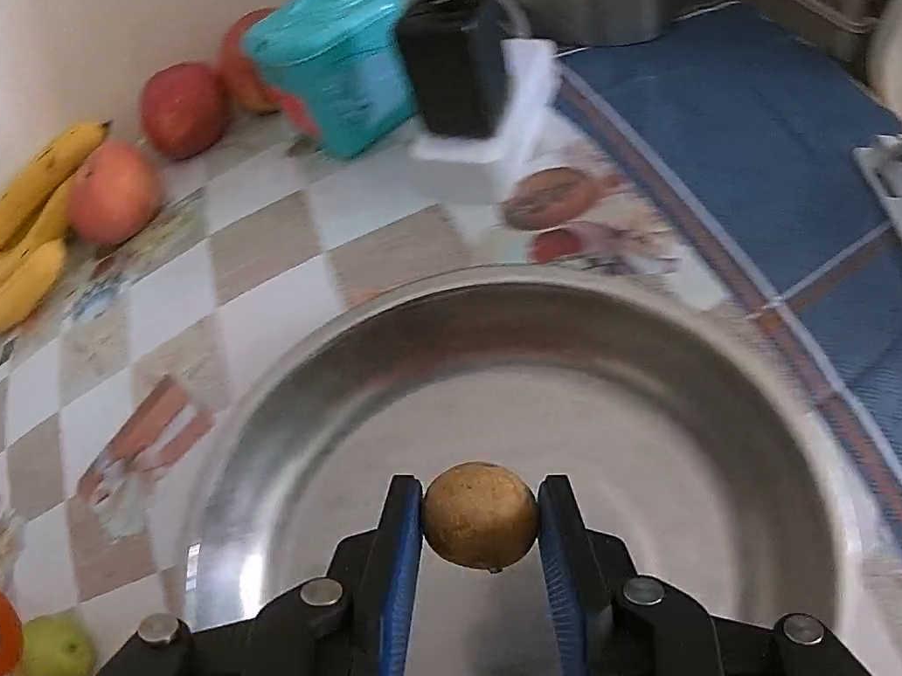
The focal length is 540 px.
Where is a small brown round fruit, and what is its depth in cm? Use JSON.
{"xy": [482, 516], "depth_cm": 10.9}
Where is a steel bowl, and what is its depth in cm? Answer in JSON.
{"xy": [652, 331], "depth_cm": 18.5}
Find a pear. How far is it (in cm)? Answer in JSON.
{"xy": [58, 650], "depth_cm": 16.2}
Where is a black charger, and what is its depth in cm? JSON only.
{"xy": [451, 60], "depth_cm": 20.3}
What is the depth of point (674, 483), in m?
0.182
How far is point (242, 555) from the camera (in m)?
0.187
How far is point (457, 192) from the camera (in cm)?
26.3
